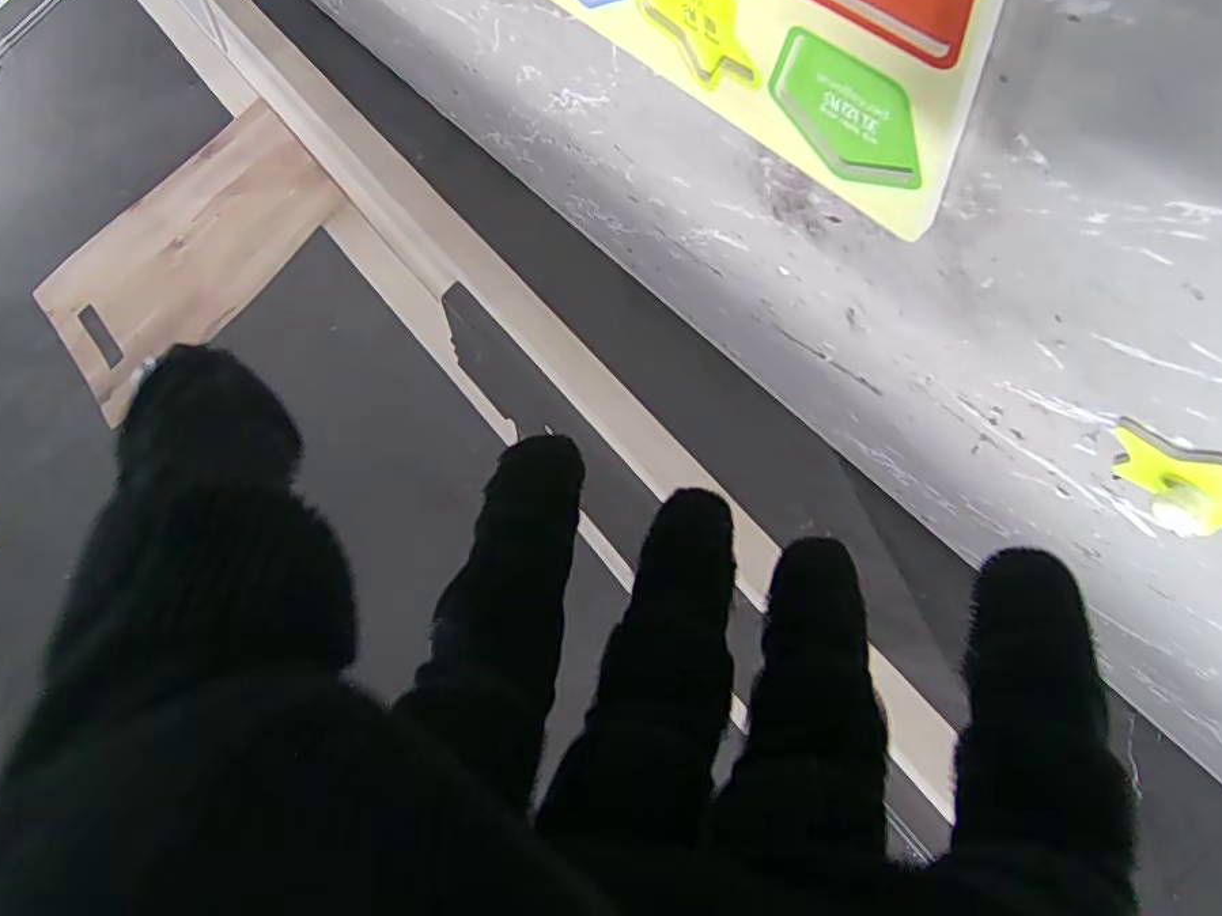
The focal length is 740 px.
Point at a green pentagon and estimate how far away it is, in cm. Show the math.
Position in the image: (847, 108)
Opposite edges: (772, 74), (919, 159)
Apparent size = sqrt((919 - 772)**2 + (159 - 74)**2) = 170 px
Actual size ~ 4.4 cm
Depth = focal length * actual size / apparent size = 740 * 4.4 / 170 = 19.2 cm
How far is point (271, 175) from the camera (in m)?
0.614
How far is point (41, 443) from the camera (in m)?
0.590
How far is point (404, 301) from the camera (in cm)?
57.0
